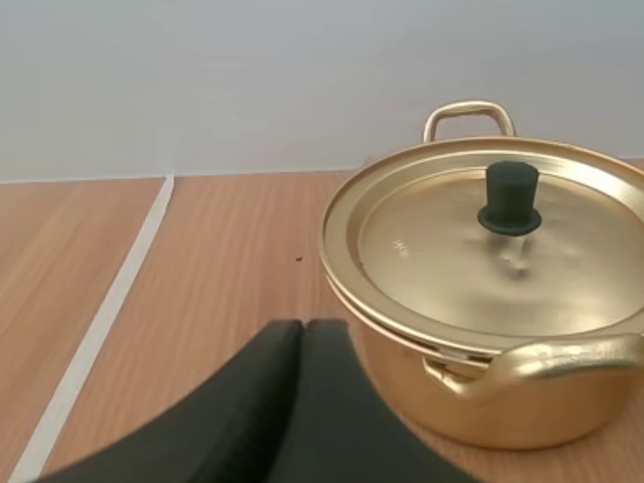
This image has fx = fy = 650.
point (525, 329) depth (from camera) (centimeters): 23.3
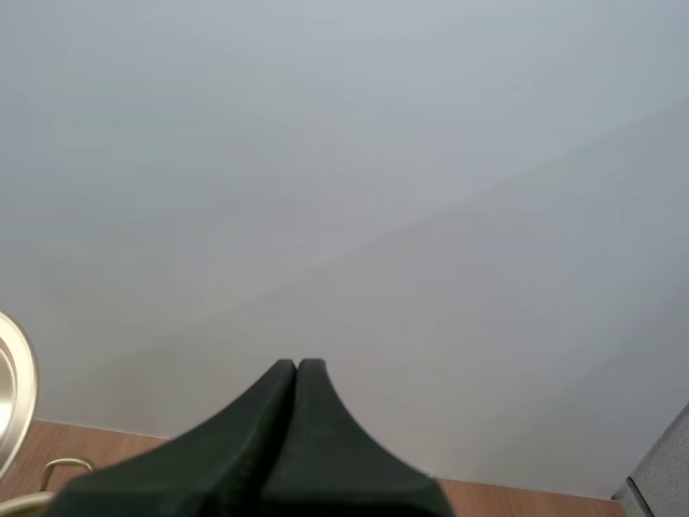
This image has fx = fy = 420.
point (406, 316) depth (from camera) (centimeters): 43.1
